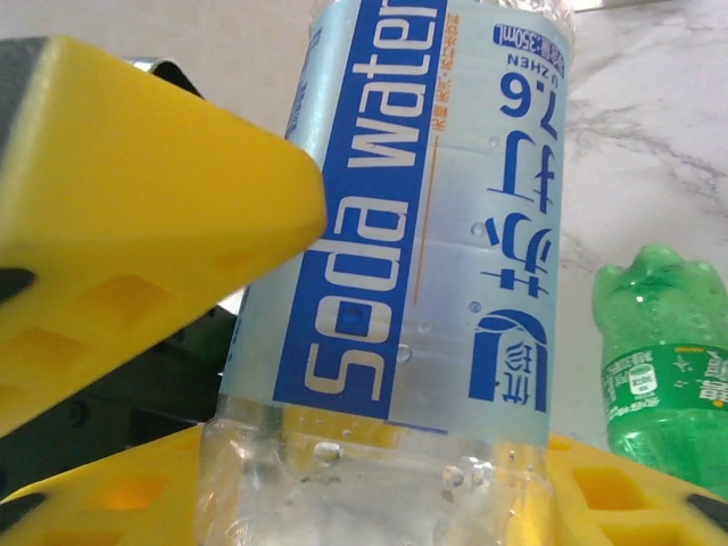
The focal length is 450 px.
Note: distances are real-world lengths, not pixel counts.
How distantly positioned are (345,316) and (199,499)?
33 mm

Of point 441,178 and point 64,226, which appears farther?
point 441,178

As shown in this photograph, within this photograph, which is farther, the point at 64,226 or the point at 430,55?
the point at 430,55

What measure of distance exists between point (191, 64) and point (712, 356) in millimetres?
580

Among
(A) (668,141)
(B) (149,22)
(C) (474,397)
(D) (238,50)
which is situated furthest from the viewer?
(D) (238,50)

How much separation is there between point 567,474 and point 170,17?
0.608 m

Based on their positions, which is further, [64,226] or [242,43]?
[242,43]

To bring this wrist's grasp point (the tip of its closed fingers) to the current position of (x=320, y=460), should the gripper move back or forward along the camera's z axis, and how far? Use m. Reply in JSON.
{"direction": "back", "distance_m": 0.032}

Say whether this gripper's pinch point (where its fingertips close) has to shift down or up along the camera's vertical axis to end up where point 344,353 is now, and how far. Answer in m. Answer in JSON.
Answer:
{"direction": "up", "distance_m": 0.025}

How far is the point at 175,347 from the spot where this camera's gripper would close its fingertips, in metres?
0.080

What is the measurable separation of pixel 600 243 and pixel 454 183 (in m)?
0.301

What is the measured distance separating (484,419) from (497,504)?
0.037 ft

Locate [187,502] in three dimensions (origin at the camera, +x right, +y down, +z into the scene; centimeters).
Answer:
(-2.6, 3.3, 6.5)

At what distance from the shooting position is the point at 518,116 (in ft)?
0.252

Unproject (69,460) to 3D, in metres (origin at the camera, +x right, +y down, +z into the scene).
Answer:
(-0.067, 0.042, 0.100)

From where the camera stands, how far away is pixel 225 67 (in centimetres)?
56.1

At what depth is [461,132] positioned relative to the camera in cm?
7.5

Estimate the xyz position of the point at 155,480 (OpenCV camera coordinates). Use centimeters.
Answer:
(-3.2, 3.2, 6.9)

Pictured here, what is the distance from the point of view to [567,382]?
0.899 feet

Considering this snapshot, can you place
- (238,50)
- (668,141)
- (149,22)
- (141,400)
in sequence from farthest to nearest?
(238,50), (149,22), (668,141), (141,400)

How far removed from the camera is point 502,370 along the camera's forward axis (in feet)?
0.215

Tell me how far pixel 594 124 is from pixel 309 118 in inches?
16.71

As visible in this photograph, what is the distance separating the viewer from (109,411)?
0.374 feet

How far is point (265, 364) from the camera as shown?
0.067 m

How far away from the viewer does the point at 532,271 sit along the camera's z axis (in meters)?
0.072

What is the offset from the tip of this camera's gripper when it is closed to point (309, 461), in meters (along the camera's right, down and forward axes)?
(-0.008, -0.011, -0.032)

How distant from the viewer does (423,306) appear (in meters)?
0.067
